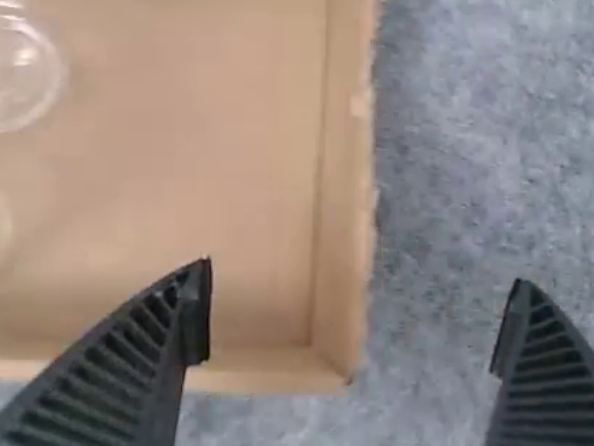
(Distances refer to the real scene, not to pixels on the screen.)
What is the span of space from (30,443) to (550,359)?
77mm

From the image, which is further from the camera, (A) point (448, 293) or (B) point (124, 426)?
(A) point (448, 293)

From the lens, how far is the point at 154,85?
0.750 feet

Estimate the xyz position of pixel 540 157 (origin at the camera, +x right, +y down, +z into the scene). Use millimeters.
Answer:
(85, -24, 234)

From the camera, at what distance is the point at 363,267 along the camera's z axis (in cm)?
17.0

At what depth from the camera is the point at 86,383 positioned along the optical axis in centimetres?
9.9

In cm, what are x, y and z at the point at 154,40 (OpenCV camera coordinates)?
(-5.2, -6.6, 23.1)

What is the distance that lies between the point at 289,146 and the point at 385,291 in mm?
60

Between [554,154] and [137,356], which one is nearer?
[137,356]

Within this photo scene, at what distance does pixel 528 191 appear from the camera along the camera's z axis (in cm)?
23.2

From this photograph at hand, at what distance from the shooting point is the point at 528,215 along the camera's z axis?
0.23 meters

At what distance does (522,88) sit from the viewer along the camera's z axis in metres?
0.24

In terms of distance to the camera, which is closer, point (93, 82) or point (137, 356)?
point (137, 356)

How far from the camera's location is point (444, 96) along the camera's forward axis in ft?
0.77

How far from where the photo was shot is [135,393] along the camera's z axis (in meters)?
0.10

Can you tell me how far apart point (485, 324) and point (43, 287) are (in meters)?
0.15

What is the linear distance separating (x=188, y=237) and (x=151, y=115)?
0.05 meters

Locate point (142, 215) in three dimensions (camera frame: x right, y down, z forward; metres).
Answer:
(-0.053, -0.002, 0.223)

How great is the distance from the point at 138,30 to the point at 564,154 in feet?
0.52

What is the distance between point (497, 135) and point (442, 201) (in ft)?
0.10

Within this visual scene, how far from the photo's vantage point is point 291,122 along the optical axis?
0.23 meters
